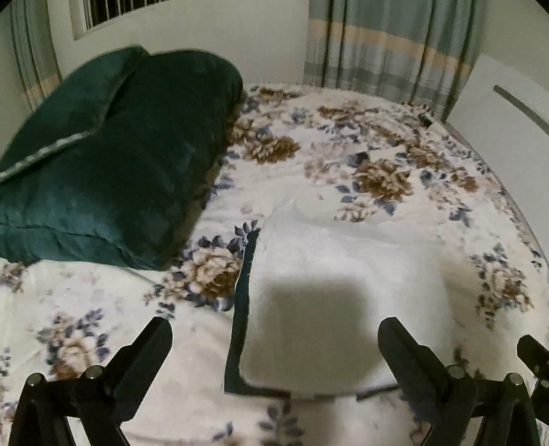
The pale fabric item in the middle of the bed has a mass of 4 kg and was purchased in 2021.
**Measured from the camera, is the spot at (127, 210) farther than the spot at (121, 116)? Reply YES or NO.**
NO

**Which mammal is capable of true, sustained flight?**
The bat

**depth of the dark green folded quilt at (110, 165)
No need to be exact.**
About 13 inches

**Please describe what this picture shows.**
The picture shows a bed with a floral-patterned sheet on which two bulky fabric items rest, with curtains in the background and parts of a gripper at the lower edges.

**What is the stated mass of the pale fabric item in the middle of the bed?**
4 kg

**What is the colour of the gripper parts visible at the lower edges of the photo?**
The gripper parts are black.

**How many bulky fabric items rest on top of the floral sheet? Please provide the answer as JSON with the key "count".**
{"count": 2}

